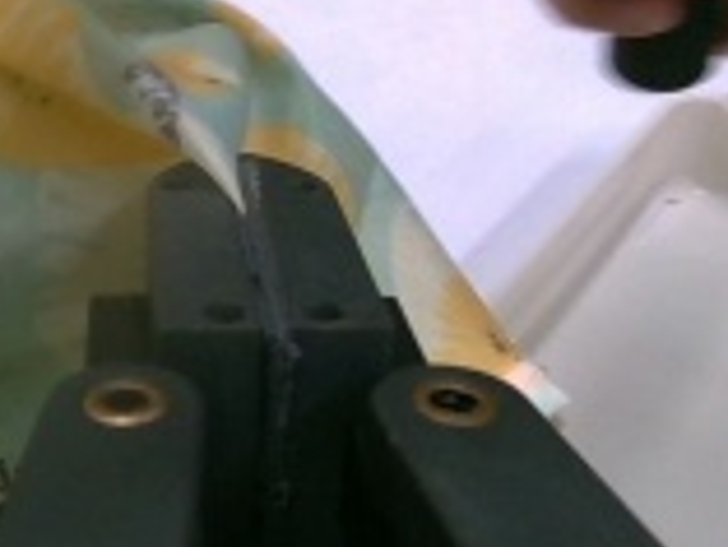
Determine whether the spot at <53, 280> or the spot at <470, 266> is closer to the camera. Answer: the spot at <53, 280>
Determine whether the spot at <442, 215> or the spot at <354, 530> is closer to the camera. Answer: the spot at <354, 530>
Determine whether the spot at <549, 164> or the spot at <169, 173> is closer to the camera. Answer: the spot at <169, 173>
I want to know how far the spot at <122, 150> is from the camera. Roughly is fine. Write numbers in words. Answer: fourteen centimetres
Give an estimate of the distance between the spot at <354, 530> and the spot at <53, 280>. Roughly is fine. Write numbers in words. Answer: six centimetres
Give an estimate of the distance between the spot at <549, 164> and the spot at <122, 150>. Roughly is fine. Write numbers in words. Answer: thirty-one centimetres
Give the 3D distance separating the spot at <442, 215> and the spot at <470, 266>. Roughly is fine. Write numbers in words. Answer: three centimetres
